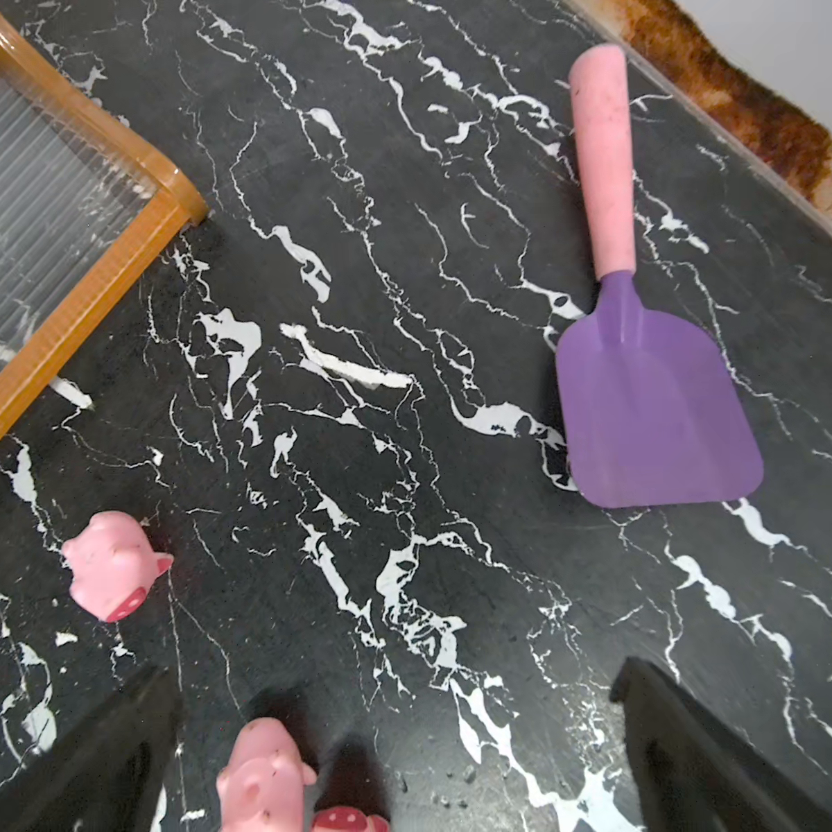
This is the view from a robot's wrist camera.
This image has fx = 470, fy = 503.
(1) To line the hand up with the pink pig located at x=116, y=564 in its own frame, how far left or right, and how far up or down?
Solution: 5 in to the left; 2 in down
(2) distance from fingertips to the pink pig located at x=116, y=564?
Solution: approx. 6 in
